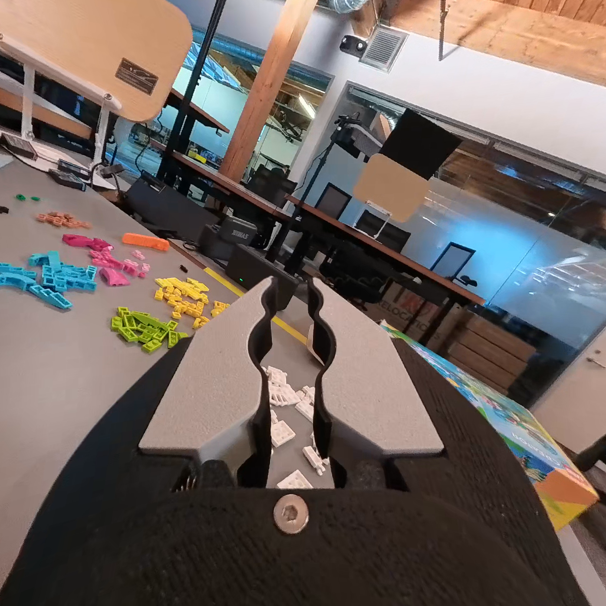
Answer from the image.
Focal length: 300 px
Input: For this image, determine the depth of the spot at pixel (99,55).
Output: 56.2 cm
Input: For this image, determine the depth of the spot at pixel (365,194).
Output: 158.7 cm
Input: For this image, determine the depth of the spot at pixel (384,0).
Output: 344.8 cm
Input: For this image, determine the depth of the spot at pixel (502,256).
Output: 333.5 cm
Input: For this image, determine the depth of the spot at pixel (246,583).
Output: 4.2 cm
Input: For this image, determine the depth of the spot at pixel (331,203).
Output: 264.8 cm
